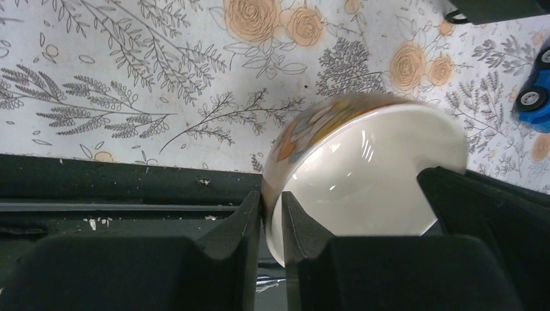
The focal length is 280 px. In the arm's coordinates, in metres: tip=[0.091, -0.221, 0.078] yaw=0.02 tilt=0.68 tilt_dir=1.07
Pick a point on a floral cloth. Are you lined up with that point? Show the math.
Floral cloth: at (161, 82)
Where the gripper would land if lowered straight down: (238, 157)
Offset right in the image ≈ -0.049 m
Offset up in the image ≈ 0.055 m
Image right, in the arm's axes = (cos(yaw), sin(yaw)) = (cos(0.02), sin(0.02)) = (1.000, 0.020)
Image up, in the arm's axes = (-sin(yaw), cos(yaw)) = (-0.020, 1.000)
Move = offset right × image right + offset up × image up = -0.049 × (1.000, 0.020) + 0.055 × (-0.020, 1.000) = (-0.050, 0.054) m
New position = tip + move = (0.091, -0.221) + (-0.050, 0.054) = (0.041, -0.167) m
Length of the move = √((-0.050)² + 0.054²) = 0.074 m
Lined up (within 0.02 m)? 0.074 ≥ 0.02, so no
